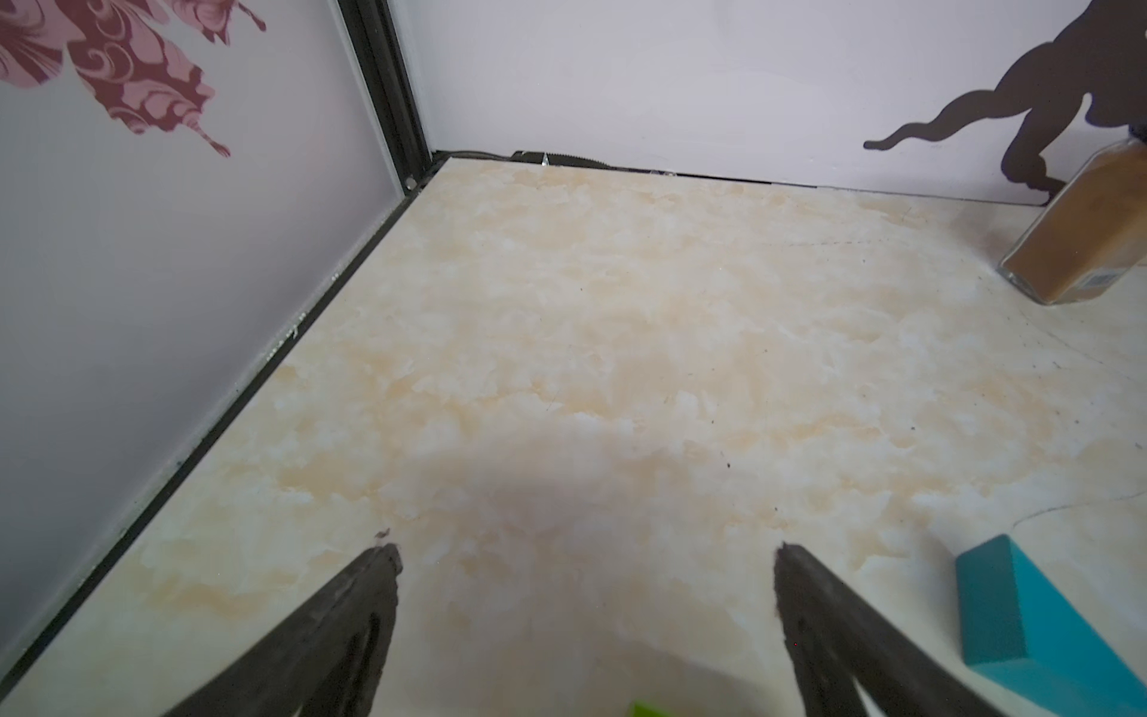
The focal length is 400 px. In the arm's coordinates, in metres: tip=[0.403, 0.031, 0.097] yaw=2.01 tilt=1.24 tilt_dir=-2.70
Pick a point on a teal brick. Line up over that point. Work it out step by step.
Teal brick: pixel (1033, 646)
Spot straight below the gripper: (579, 641)
Error right in the image ≈ 0.147 m
Error up in the image ≈ -0.006 m
Image right, in the arm's axes = (cos(yaw), sin(yaw)) = (cos(2.01), sin(2.01)) = (-0.425, 0.905)
Image up, in the arm's axes = (-sin(yaw), cos(yaw)) = (-0.905, -0.425)
Move = error right * image right + error up * image up = 0.147 * (-0.425, 0.905) + (-0.006) * (-0.905, -0.425) = (-0.057, 0.136) m
Target = tip + move = (0.403, 0.031) + (-0.057, 0.136) = (0.346, 0.167) m
Distance to move = sqrt((-0.057)^2 + 0.136^2) = 0.147 m
Lined up before the move (within 0.02 m)? 0.147 >= 0.02, so no
